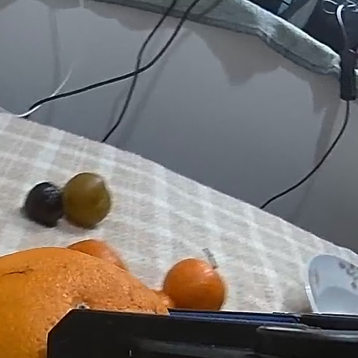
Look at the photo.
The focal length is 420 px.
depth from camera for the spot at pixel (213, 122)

The camera is 0.577 meters from the spot at pixel (213, 122).

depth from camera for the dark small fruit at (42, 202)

The camera is 0.248 meters from the dark small fruit at (42, 202).

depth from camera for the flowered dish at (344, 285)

The camera is 0.345 meters from the flowered dish at (344, 285).

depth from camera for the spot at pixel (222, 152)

The camera is 0.597 meters from the spot at pixel (222, 152).

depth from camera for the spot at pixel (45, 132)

The camera is 0.367 meters from the spot at pixel (45, 132).

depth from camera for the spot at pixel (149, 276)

The camera is 0.257 meters from the spot at pixel (149, 276).

